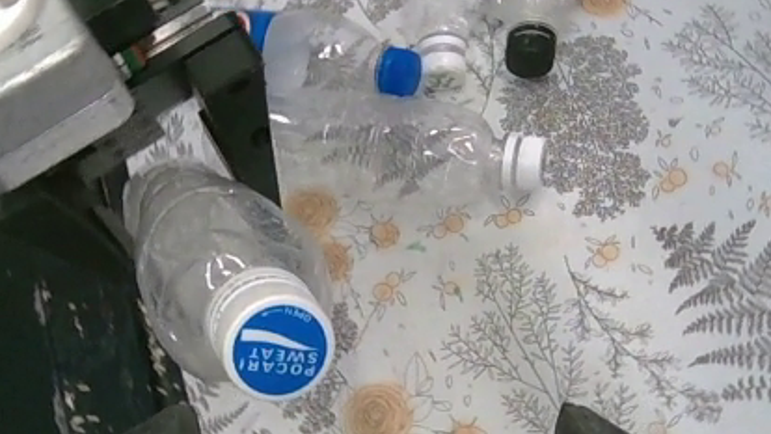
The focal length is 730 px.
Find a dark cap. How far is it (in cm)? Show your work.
Pixel: (529, 53)
Edge pixels: (526, 76), (534, 23)
Span in pixels = √((534 − 526)² + (76 − 23)²) = 54 px
Actual span ≈ 3.1 cm
Depth = focal length × actual span / span in pixels = 730 × 3.1 / 54 = 41.9 cm
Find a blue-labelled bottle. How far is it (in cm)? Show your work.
Pixel: (319, 49)
Edge pixels: (328, 13), (328, 88)
Span in pixels = 88 − 13 = 75 px
Actual span ≈ 5.0 cm
Depth = focal length × actual span / span in pixels = 730 × 5.0 / 75 = 48.7 cm
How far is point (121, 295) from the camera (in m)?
0.51
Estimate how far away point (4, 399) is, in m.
0.50
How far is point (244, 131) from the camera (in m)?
0.25
